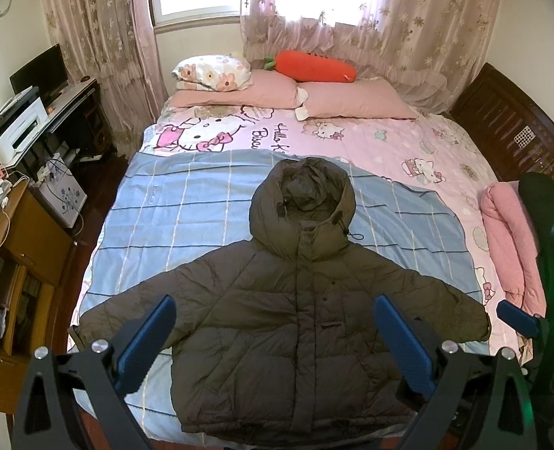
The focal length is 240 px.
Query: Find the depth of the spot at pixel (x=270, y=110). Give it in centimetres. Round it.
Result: 115 cm
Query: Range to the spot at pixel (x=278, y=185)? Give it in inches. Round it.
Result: 27 in
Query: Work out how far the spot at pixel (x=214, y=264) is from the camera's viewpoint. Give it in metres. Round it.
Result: 0.63 m
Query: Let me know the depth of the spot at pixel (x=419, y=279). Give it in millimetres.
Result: 620 mm
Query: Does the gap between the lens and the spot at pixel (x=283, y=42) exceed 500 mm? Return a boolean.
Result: true
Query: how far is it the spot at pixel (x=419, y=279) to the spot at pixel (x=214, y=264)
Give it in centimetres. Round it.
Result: 59 cm
